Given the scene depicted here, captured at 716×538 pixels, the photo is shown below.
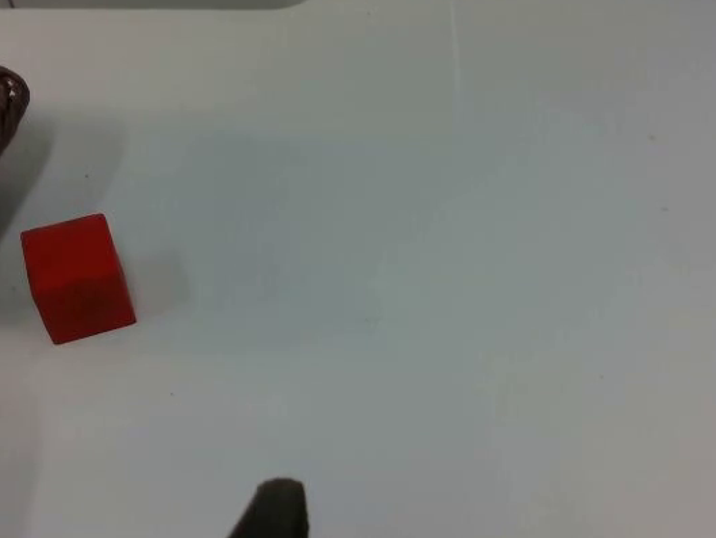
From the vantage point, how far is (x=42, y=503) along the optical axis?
1.355 ft

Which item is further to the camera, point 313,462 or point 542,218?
point 542,218

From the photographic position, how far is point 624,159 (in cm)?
59.5

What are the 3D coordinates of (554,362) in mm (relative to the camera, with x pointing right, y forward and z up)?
(112, 473, -54)

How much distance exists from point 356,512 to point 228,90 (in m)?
0.370

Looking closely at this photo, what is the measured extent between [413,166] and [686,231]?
0.186 meters

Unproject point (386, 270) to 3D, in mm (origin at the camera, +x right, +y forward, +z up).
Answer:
(18, 522, -1)

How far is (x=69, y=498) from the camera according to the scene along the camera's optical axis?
415 mm

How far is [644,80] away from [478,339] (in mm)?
296

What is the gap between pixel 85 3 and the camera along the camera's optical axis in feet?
2.498

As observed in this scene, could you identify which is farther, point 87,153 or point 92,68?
point 92,68

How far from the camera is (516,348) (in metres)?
0.480

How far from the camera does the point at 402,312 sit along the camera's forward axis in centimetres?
49.9

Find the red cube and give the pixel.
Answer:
(76, 278)

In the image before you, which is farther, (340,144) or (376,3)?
(376,3)

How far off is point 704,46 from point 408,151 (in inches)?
10.87

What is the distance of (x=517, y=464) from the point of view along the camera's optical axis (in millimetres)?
429

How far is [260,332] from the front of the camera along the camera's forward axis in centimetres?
48.8
